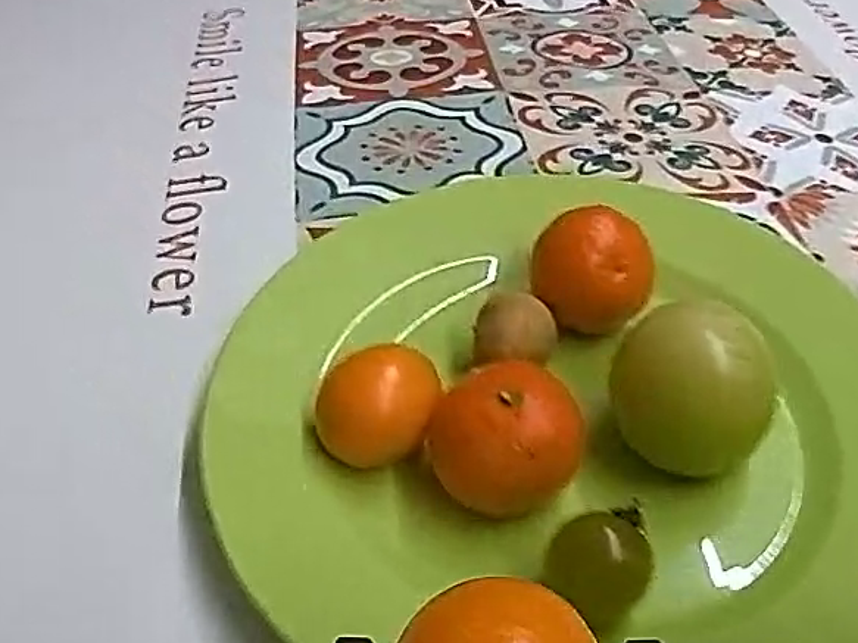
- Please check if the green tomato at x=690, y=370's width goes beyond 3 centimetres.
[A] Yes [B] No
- A
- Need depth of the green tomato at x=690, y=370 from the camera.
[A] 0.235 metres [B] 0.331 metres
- A
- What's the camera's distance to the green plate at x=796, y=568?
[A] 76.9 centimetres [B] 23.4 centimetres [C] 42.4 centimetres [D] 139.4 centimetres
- B
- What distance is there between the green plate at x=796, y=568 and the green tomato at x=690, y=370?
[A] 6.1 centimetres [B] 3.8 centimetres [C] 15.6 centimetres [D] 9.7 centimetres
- A
